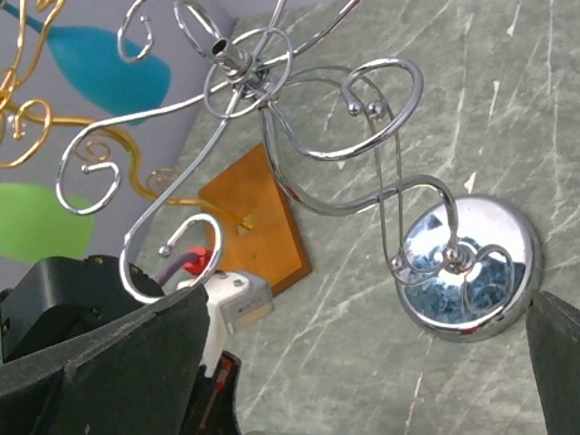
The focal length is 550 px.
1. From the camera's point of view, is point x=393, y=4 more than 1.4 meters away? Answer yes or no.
No.
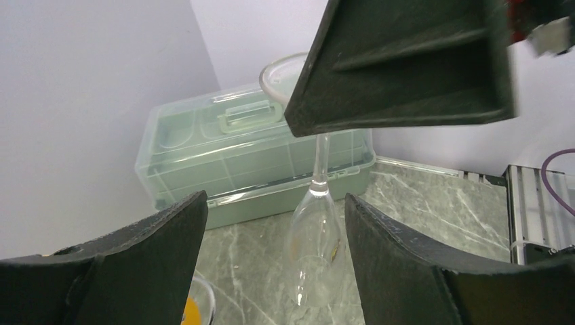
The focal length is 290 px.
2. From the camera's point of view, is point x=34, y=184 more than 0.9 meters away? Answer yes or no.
No.
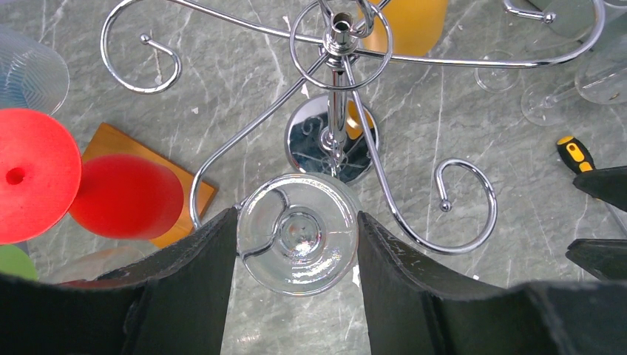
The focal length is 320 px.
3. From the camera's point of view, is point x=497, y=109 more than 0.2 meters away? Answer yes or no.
Yes.
